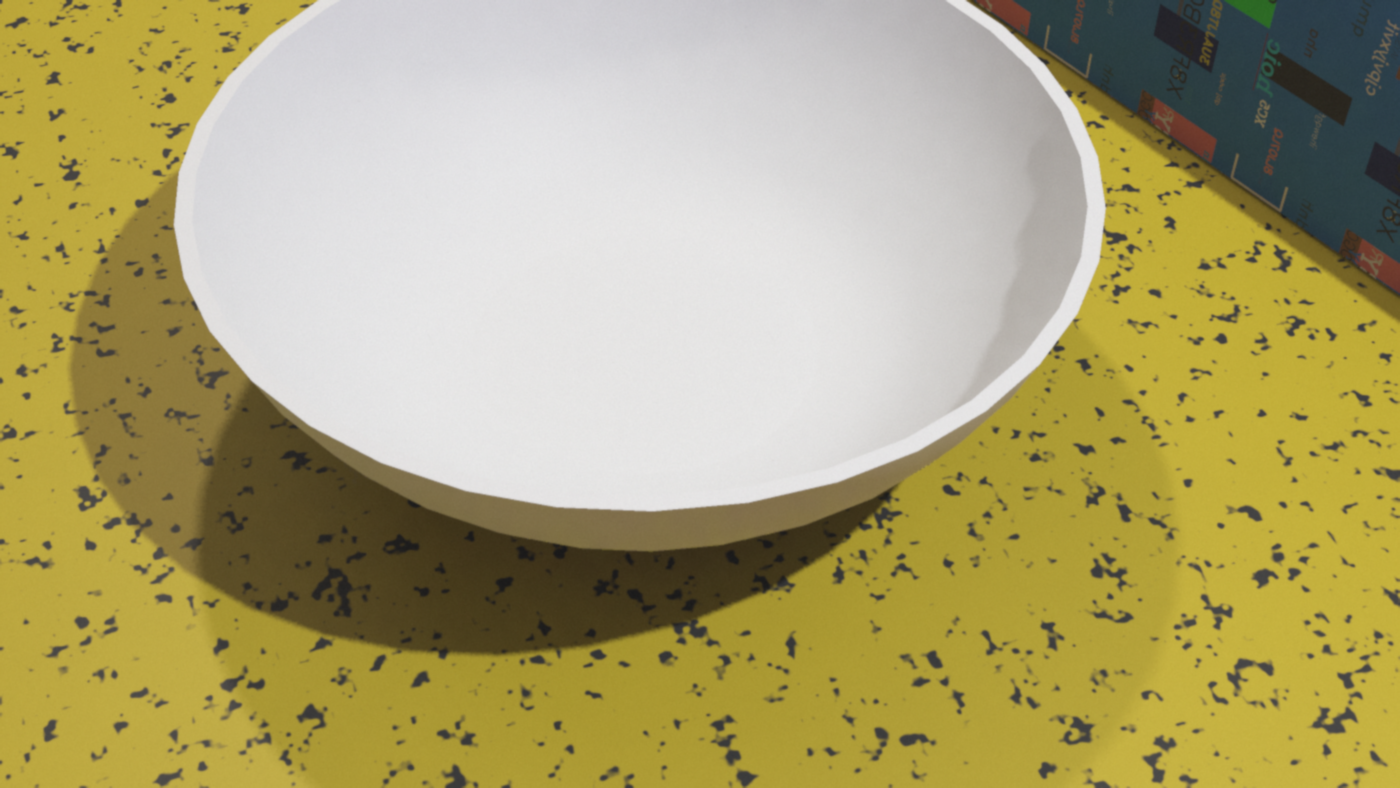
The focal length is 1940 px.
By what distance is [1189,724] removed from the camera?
31.8cm

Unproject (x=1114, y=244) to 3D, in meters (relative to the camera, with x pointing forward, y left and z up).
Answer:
(0.402, -0.086, 0.031)

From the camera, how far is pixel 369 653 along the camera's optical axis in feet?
1.072

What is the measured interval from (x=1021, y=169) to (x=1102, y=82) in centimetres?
8.5

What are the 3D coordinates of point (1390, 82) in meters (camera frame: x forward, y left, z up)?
(0.370, -0.132, 0.059)

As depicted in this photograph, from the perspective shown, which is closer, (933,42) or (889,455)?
(889,455)

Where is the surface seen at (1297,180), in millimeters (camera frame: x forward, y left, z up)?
(401, -123, 44)

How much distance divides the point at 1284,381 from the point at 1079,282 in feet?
0.245

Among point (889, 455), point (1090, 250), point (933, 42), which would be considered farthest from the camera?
point (933, 42)

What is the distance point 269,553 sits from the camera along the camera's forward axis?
13.45 inches

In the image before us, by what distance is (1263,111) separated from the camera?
0.400 meters

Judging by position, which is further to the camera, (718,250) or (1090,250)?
(718,250)

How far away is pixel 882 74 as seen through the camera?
391mm

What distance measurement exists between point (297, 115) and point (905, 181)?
11.9 cm

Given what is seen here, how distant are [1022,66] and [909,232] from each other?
0.039m

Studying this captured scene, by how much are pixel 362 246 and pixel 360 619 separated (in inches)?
3.18

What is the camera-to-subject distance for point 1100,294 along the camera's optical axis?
39.1cm

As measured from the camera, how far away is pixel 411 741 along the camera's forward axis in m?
0.314

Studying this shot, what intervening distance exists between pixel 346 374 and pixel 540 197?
0.069m

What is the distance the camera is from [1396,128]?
1.225ft

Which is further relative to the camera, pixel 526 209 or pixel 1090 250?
pixel 526 209

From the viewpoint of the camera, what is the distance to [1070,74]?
17.47 inches

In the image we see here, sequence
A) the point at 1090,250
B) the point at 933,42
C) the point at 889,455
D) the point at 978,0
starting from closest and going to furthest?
the point at 889,455 < the point at 1090,250 < the point at 933,42 < the point at 978,0
